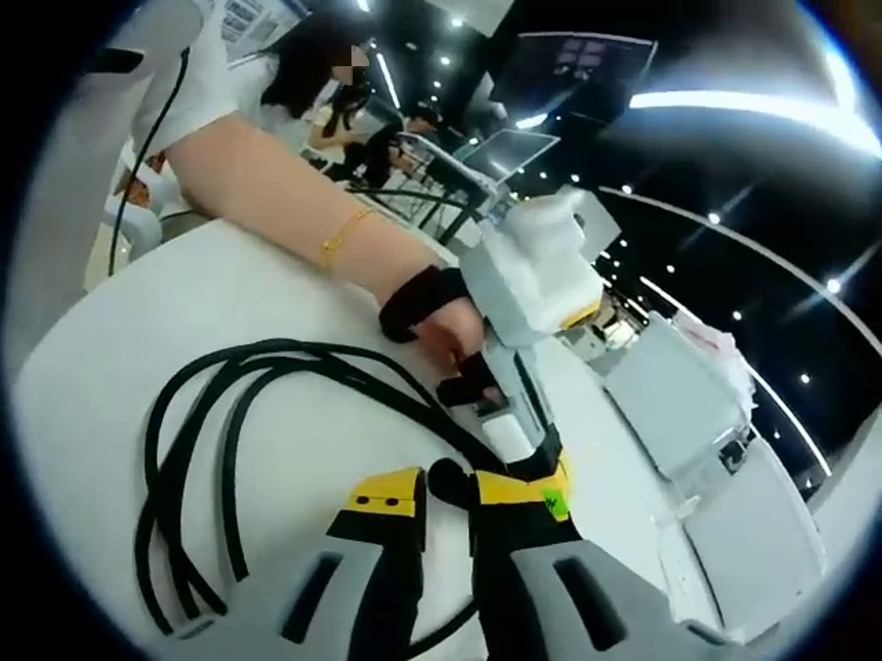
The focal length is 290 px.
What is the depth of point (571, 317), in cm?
15.4
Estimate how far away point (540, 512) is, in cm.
7.1
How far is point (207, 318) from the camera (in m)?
0.10
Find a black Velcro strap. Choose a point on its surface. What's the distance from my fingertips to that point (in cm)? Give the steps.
Where the fingertips would meet: pixel (480, 450), depth ≈ 12.8 cm
Black Velcro strap: pixel (433, 288), depth ≈ 16.3 cm
Ahead = object depth − fingertip depth = 16.3 − 12.8 = 3.5 cm
Right of the fingertips ≈ -2.4 cm
Down from the fingertips ≈ -8.0 cm
Straight-line distance = √(ahead² + right² + down²) = √(3.5² + (-2.4)² + (-8.0)²) = 9.1 cm
